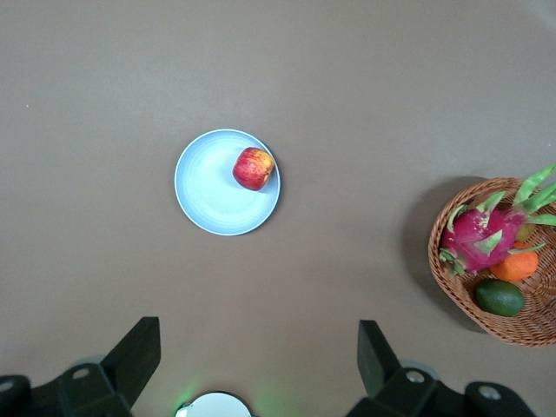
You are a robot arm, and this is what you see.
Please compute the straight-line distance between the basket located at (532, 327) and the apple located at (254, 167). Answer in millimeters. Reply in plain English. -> In the real scene, the basket located at (532, 327) and the apple located at (254, 167) are separated by 596 mm, point to point.
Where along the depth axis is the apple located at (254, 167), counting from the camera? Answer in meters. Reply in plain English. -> The depth of the apple located at (254, 167) is 0.571 m.
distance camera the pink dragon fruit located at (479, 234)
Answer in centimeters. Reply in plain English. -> The pink dragon fruit located at (479, 234) is at a depth of 52.6 cm.
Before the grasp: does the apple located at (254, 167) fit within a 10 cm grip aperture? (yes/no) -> yes
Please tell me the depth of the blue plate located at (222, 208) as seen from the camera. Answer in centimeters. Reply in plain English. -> In camera coordinates, the blue plate located at (222, 208) has a depth of 65.5 cm.
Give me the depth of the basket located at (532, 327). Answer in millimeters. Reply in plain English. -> From the lens, the basket located at (532, 327) is about 626 mm away.
